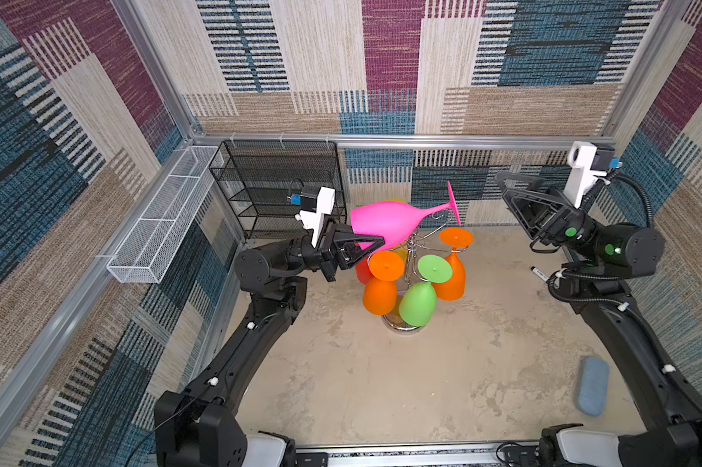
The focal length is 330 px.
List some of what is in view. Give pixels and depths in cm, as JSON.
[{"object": "white wire mesh basket", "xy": [144, 256], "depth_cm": 71.3}, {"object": "blue grey sponge", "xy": [590, 398], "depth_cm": 83.3}]
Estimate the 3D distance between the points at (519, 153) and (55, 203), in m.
1.124
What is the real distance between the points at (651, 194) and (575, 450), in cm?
64.3
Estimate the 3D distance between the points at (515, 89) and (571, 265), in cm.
59.0
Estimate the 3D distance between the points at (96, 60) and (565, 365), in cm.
128.4
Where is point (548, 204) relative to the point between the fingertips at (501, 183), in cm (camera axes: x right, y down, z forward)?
5.0, 4.0, -4.4
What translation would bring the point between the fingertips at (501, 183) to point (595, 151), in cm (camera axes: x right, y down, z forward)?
10.8, -2.9, -5.5
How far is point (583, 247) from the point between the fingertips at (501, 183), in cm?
16.3
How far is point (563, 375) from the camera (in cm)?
88.9
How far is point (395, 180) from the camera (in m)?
1.113
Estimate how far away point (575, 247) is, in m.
0.516
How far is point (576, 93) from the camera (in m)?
0.897
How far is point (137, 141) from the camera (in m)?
0.760
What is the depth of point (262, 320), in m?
0.520
